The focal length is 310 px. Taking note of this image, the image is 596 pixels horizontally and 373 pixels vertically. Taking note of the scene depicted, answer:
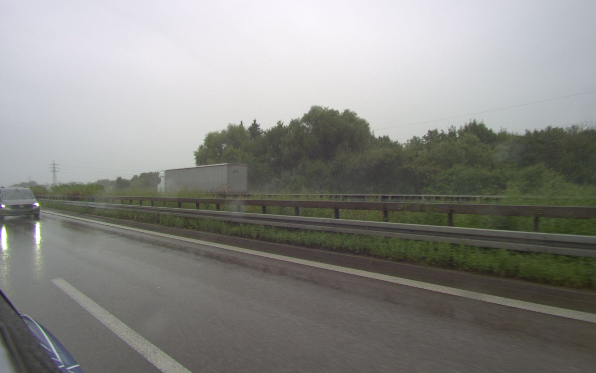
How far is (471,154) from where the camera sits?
35.4 m

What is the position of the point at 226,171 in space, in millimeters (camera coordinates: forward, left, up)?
(31822, 6878, 1366)

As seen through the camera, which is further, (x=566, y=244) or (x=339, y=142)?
(x=339, y=142)

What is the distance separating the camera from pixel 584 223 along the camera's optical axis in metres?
4.71

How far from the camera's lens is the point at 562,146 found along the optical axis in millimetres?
44423

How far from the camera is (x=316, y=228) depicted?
7.66 metres

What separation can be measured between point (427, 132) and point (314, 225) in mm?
77591

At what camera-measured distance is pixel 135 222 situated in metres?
14.2

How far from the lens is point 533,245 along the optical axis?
4878mm

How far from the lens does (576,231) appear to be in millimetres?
4877

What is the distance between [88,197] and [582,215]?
24463mm

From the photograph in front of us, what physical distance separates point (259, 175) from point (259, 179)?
37 cm

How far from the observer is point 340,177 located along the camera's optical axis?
34.8m

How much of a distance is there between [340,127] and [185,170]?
22.5 m

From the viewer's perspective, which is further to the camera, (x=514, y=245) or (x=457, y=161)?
(x=457, y=161)

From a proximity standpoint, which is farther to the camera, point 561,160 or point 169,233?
point 561,160

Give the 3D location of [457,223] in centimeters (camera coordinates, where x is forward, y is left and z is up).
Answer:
(604, -320, -73)

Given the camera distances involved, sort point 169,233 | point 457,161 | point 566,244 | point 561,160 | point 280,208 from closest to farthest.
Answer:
point 566,244
point 280,208
point 169,233
point 457,161
point 561,160

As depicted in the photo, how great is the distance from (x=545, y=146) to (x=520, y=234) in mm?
50666

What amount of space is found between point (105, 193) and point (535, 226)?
80.6 feet

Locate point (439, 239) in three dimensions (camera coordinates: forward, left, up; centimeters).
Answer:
(574, -271, -97)

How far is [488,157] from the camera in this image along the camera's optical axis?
33.6 meters

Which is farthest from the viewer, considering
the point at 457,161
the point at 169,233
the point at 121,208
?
the point at 457,161
